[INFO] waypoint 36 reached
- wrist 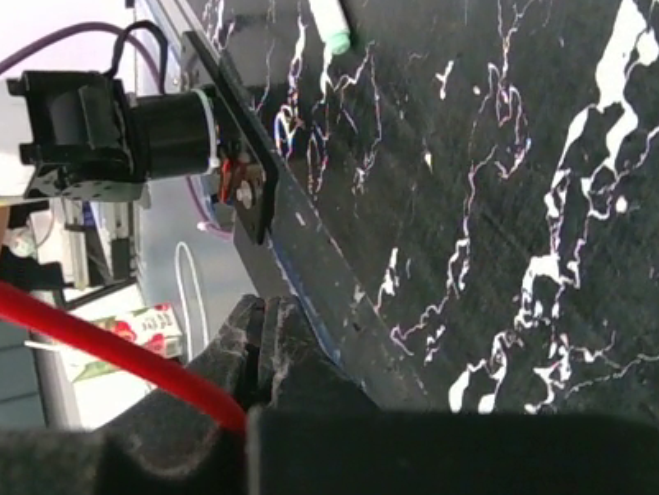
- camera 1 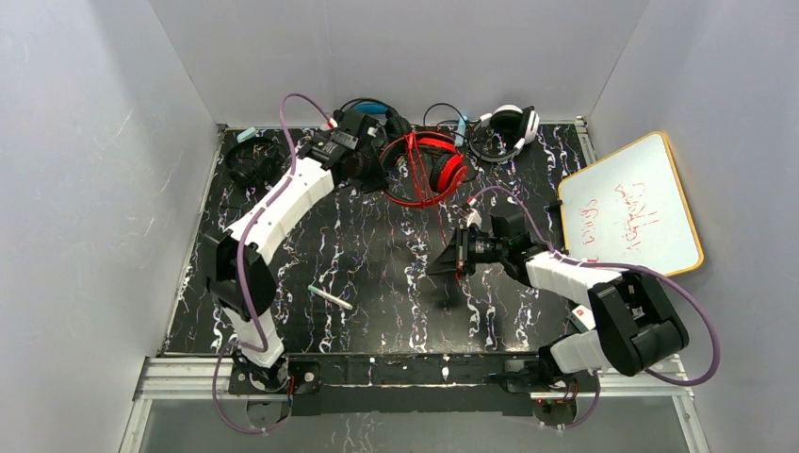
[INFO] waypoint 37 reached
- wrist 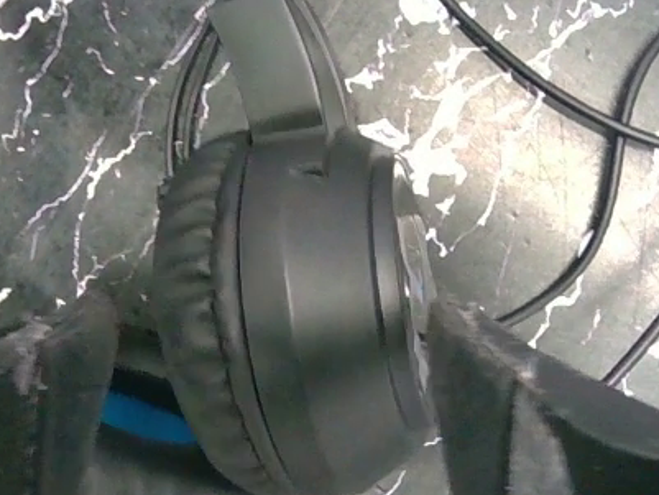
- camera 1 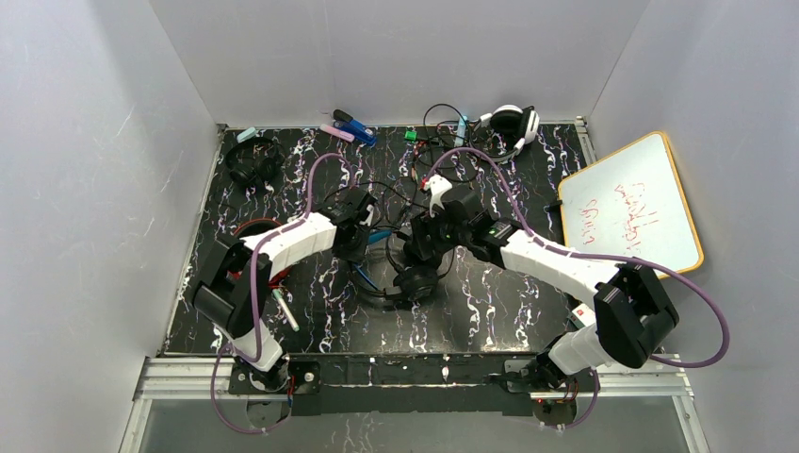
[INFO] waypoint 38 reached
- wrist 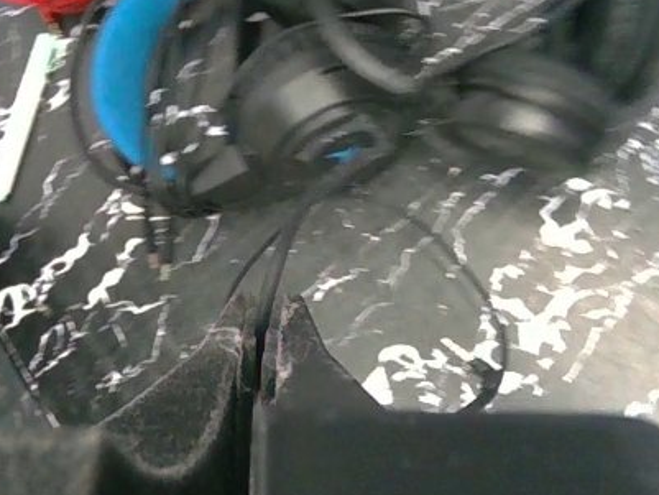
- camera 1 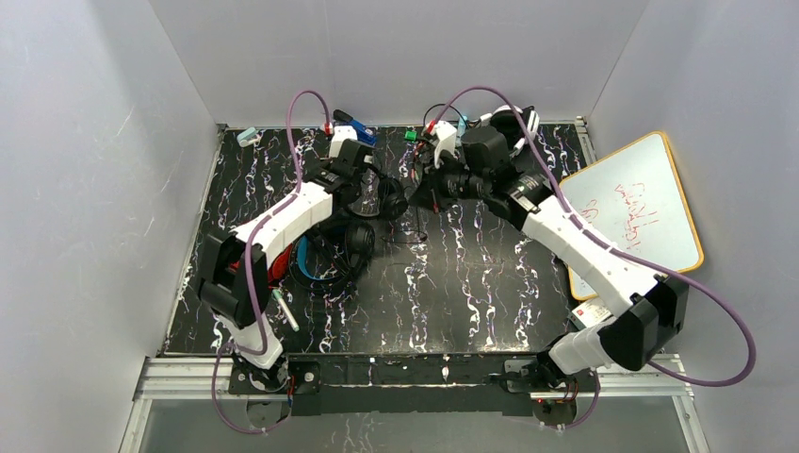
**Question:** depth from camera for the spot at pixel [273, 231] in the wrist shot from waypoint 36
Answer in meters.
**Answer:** The depth of the spot at pixel [273, 231] in the wrist shot from waypoint 36 is 0.483 m.

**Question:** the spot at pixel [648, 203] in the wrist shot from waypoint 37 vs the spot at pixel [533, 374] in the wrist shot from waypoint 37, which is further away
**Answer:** In terms of distance to the camera, between the spot at pixel [648, 203] in the wrist shot from waypoint 37 and the spot at pixel [533, 374] in the wrist shot from waypoint 37 the larger belongs to the spot at pixel [648, 203] in the wrist shot from waypoint 37.

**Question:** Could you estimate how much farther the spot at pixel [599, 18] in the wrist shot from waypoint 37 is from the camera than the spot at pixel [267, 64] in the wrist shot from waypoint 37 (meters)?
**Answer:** The extra depth of the spot at pixel [599, 18] in the wrist shot from waypoint 37 over the spot at pixel [267, 64] in the wrist shot from waypoint 37 is 0.065 m.

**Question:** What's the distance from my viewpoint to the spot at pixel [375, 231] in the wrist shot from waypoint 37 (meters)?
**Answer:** The spot at pixel [375, 231] in the wrist shot from waypoint 37 appears at a camera distance of 0.157 m.

